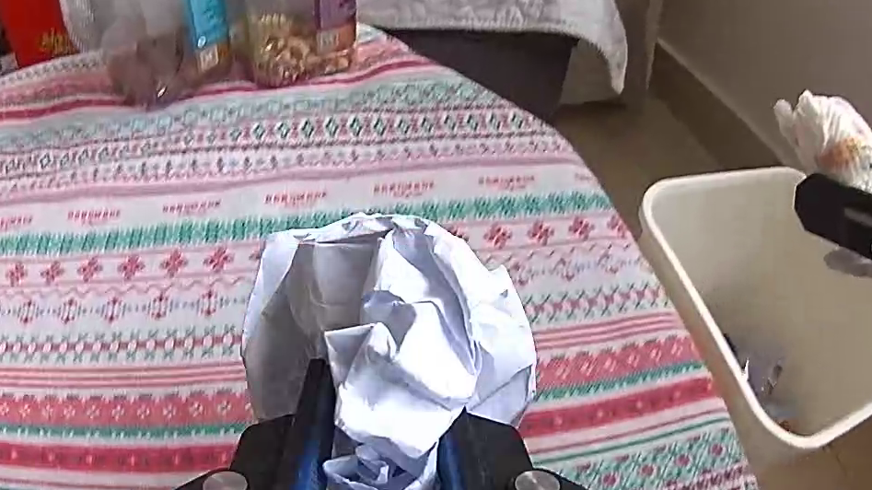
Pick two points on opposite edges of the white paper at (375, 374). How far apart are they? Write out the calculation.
True size ≈ 6.7 cm
Edges: (254, 407), (530, 333)
Size in the image = sqrt((530 - 254)^2 + (407 - 333)^2) = 286 px
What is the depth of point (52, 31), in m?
0.781
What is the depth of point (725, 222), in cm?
42.4
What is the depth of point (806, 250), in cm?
41.7
